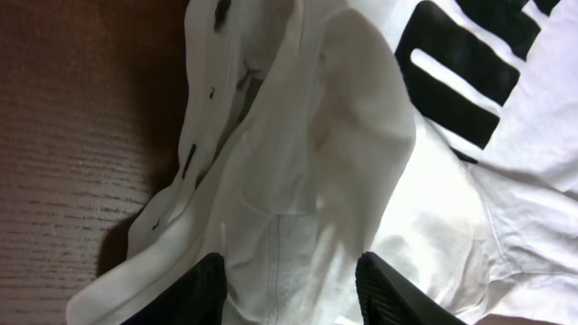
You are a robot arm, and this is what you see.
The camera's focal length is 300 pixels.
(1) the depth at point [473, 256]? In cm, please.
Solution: 17.7 cm from the camera.
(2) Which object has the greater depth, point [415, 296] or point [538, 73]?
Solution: Point [538, 73] is farther.
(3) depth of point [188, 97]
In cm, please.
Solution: Around 12.3 cm.
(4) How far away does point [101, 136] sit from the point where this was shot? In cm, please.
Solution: It's roughly 11.7 cm from the lens.
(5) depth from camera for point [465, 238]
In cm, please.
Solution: Close to 17.3 cm.
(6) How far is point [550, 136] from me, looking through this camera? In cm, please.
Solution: 19.5 cm or so.
